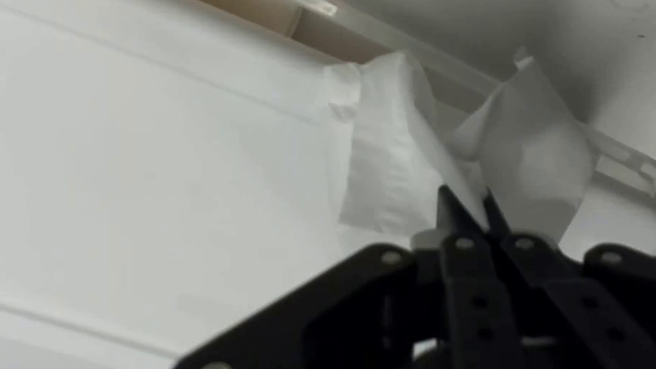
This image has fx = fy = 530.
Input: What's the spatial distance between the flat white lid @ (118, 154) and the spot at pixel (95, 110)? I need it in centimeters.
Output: Roughly 2 cm.
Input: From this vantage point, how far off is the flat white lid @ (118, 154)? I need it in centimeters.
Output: Around 23 cm.
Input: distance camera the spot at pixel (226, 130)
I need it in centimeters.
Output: 21 cm from the camera.
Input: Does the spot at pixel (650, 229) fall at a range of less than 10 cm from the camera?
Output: No
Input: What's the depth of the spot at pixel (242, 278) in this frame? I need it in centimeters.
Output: Somewhere near 26 cm.
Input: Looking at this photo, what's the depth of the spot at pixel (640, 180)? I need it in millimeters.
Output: It's about 212 mm away.
